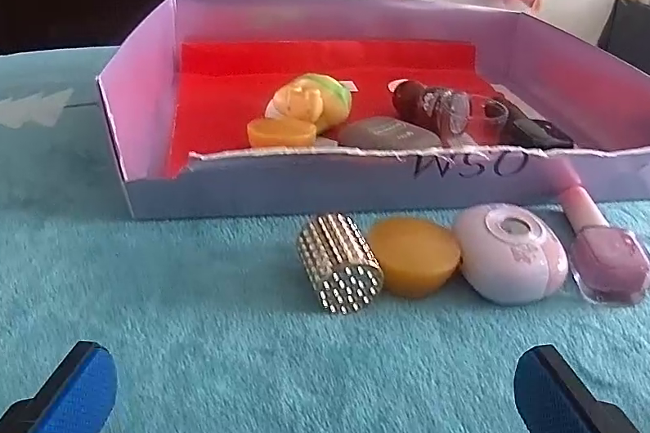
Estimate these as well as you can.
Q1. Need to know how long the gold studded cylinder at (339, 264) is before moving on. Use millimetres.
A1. 40 mm.

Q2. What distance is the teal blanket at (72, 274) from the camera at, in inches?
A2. 7.4 in.

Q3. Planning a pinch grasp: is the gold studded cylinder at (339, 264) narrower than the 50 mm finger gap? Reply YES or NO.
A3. YES.

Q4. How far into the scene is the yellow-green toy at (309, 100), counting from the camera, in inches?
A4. 11.2 in.

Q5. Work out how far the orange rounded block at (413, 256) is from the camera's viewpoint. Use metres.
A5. 0.187 m.

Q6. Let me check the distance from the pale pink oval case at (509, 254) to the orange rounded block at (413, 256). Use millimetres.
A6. 37 mm.

